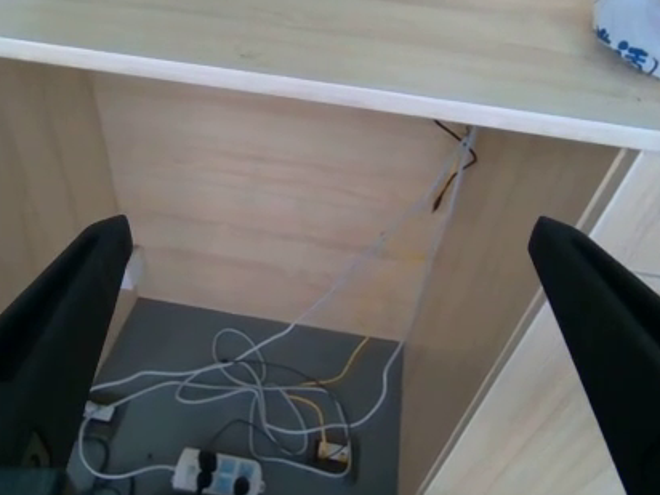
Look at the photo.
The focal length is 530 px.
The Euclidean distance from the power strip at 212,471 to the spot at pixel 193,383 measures 22 centimetres.
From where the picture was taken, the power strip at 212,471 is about 107 centimetres away.
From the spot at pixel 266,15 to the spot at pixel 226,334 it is 93 centimetres.
